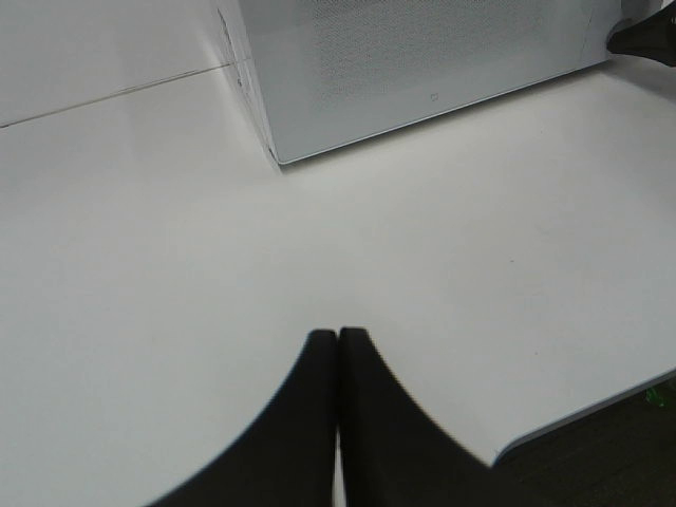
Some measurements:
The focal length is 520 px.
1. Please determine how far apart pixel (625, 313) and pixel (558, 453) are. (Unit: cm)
86.2 cm
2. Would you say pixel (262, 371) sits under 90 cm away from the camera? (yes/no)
yes
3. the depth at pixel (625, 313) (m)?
I'd say 0.399 m.
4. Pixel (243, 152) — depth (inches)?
22.8 in from the camera.
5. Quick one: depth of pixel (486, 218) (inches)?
About 18.7 in from the camera.
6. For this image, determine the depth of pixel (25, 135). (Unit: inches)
I'd say 25.5 in.
